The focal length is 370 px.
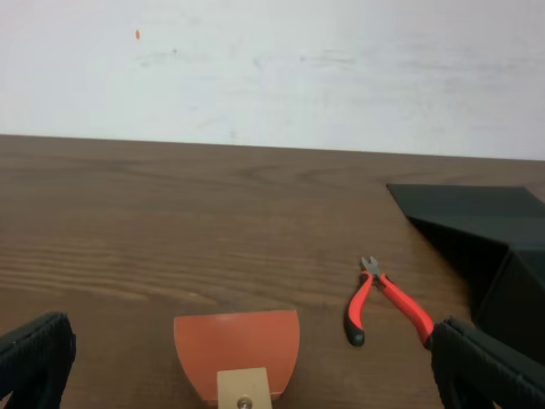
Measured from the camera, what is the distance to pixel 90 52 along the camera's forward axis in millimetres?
540

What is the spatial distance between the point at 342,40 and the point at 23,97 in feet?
1.673

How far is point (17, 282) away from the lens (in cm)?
32.6

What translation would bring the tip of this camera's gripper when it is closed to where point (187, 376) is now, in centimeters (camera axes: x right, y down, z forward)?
(-5.2, 8.2, 15.0)

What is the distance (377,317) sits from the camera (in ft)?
1.042

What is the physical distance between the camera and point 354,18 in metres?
0.509

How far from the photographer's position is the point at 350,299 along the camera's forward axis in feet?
1.095

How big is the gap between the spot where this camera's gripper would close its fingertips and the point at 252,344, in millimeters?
189

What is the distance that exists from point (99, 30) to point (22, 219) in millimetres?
298

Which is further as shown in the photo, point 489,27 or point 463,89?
point 463,89

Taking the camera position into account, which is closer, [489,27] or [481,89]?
[489,27]

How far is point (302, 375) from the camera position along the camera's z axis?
0.877 ft

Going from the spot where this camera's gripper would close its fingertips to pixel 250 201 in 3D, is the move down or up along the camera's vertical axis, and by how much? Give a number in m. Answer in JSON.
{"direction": "up", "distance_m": 0.038}

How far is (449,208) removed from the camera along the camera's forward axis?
471mm

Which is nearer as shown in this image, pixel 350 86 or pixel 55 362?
pixel 55 362

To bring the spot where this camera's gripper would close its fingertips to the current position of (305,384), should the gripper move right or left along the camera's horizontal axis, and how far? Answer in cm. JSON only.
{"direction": "right", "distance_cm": 2.9}

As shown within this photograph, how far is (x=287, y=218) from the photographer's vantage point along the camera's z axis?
0.437 m

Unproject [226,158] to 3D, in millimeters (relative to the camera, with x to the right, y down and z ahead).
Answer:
(-72, -71, 568)

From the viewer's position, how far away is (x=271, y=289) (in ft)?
1.113

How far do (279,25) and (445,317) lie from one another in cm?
42.0

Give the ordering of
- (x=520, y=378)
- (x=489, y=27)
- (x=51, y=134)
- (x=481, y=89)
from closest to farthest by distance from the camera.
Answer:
(x=520, y=378), (x=489, y=27), (x=481, y=89), (x=51, y=134)

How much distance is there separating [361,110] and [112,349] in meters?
0.471

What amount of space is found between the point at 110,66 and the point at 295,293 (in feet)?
1.474

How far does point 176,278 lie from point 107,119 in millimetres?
371

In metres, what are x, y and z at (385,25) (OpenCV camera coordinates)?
(0.155, -0.246, 0.512)

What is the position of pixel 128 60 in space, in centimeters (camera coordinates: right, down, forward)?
(-21.7, -21.7, 54.4)

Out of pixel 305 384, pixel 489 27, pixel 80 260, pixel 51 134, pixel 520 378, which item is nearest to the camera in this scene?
pixel 520 378
